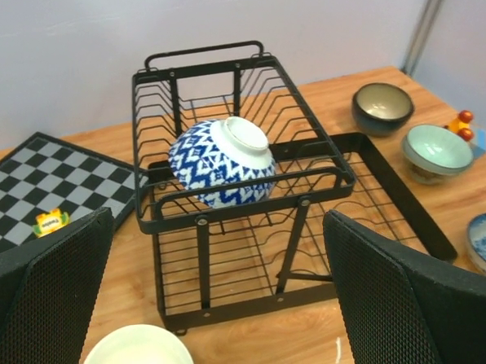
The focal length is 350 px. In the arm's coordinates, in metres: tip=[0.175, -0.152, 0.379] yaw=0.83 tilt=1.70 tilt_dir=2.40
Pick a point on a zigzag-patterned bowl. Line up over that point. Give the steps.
Zigzag-patterned bowl: pixel (220, 155)
Spot straight below the gripper: below the image
Offset right in the image ≈ -0.002 m
Offset up in the image ≈ 0.147 m
Image right, in the arm's axes = (cos(yaw), sin(yaw)) = (cos(0.83), sin(0.83)) = (0.675, 0.738)
Image up, in the arm's axes = (-sin(yaw), cos(yaw)) = (-0.738, 0.675)
Move = offset right · image right + offset up · image up = -0.002 · (0.675, 0.738) + 0.147 · (-0.738, 0.675) = (-0.110, 0.098) m
New position = tip + move = (0.175, -0.152) + (-0.110, 0.098) = (0.065, -0.054) m
Distance to move = √((-0.110)² + 0.098²) = 0.147 m
Lined up before the move (within 0.02 m)? 0.147 ≥ 0.02, so no
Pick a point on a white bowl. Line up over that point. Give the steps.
White bowl: pixel (139, 344)
Spot straight below the gripper: below the image
Offset right in the image ≈ -0.097 m
Offset up in the image ≈ 0.060 m
Image right, in the arm's axes = (cos(yaw), sin(yaw)) = (cos(0.83), sin(0.83)) = (0.675, 0.738)
Image up, in the arm's axes = (-sin(yaw), cos(yaw)) = (-0.738, 0.675)
Move = offset right · image right + offset up · image up = -0.097 · (0.675, 0.738) + 0.060 · (-0.738, 0.675) = (-0.110, -0.031) m
New position = tip + move = (0.175, -0.152) + (-0.110, -0.031) = (0.065, -0.183) m
Distance to move = √((-0.110)² + (-0.031)²) = 0.114 m
Lined up before the move (within 0.02 m)? 0.114 ≥ 0.02, so no
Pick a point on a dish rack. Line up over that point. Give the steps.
Dish rack: pixel (241, 265)
Spot straight below the gripper: below the image
Offset right in the image ≈ 0.025 m
Offset up in the image ≈ 0.206 m
Image right, in the arm's axes = (cos(yaw), sin(yaw)) = (cos(0.83), sin(0.83)) = (0.675, 0.738)
Image up, in the arm's axes = (-sin(yaw), cos(yaw)) = (-0.738, 0.675)
Move = offset right · image right + offset up · image up = 0.025 · (0.675, 0.738) + 0.206 · (-0.738, 0.675) = (-0.135, 0.158) m
New position = tip + move = (0.175, -0.152) + (-0.135, 0.158) = (0.040, 0.006) m
Distance to move = √((-0.135)² + 0.158²) = 0.208 m
Lined up before the move (within 0.02 m)? 0.208 ≥ 0.02, so no
